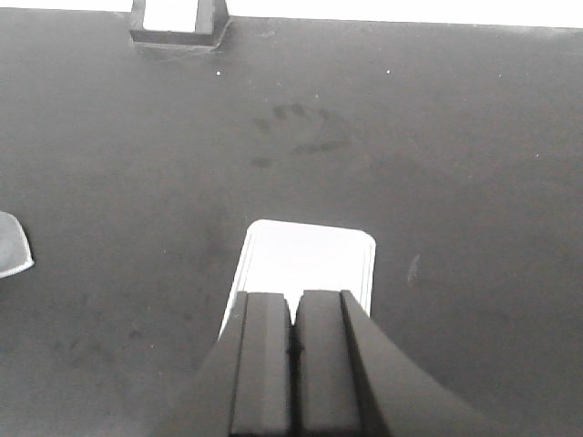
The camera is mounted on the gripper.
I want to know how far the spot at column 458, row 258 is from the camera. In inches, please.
19.2 inches
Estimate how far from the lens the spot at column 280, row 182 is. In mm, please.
567 millimeters
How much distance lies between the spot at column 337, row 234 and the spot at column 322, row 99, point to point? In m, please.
0.233 meters
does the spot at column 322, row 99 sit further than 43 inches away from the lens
No
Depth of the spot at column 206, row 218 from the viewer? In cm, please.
54.3 centimeters
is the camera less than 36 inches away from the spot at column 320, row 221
Yes
